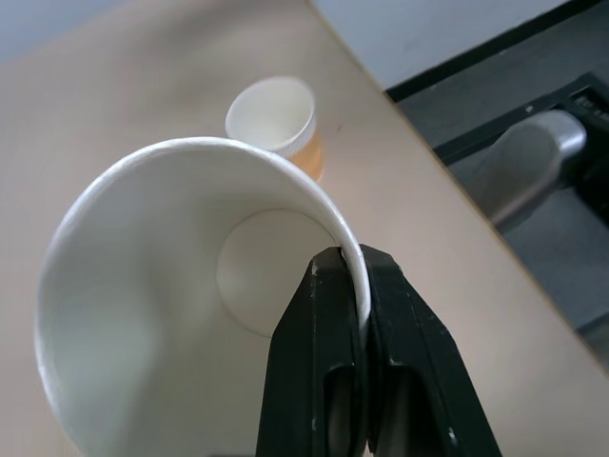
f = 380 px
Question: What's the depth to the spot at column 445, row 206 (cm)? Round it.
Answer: about 32 cm

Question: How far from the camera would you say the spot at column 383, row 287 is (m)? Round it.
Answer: about 0.07 m

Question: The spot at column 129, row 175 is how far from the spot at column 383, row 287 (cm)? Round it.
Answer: about 6 cm

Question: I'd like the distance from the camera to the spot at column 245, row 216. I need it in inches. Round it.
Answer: about 5 in

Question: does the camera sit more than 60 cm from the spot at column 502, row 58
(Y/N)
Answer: Y

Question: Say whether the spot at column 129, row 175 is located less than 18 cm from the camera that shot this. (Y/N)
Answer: Y

